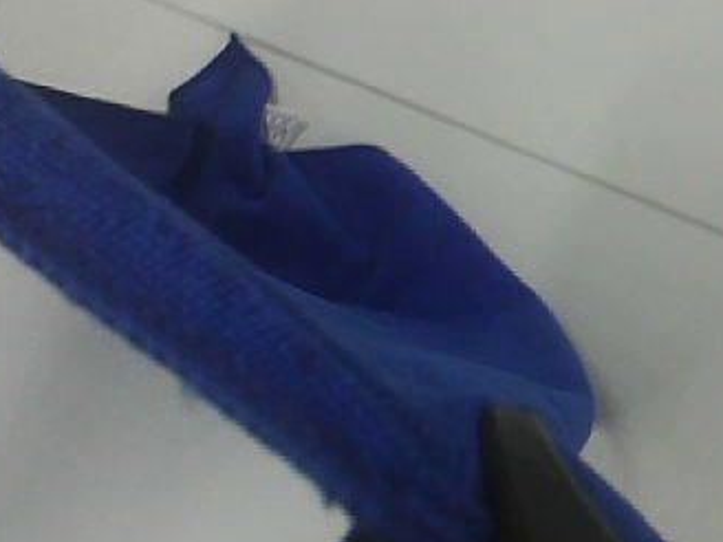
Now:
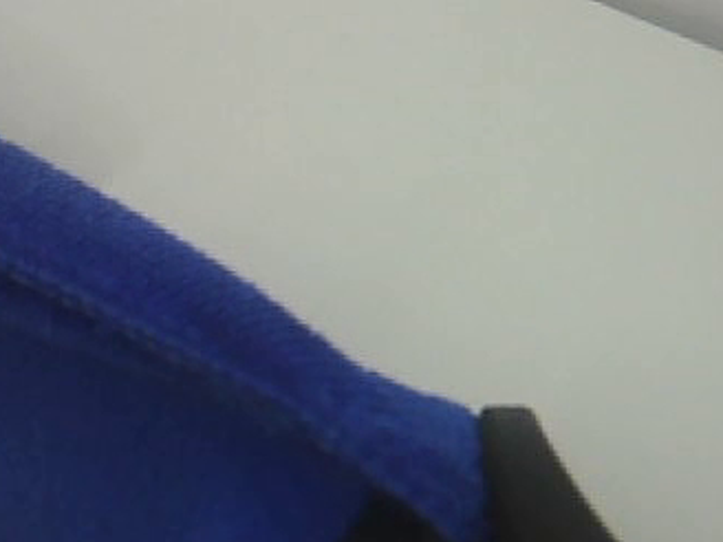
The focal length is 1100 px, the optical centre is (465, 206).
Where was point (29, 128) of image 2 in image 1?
out of view
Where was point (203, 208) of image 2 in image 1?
out of view
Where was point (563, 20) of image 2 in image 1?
out of view
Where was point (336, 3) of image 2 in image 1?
out of view
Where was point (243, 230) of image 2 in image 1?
out of view
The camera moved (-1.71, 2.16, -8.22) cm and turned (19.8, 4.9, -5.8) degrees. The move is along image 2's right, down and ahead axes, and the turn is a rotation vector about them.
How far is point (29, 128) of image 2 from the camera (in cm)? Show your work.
In image 1: out of view, so can't triangulate
Depth by eye ≈ 83.6 cm
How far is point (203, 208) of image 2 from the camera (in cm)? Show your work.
In image 1: out of view, so can't triangulate
Depth by eye ≈ 80.2 cm
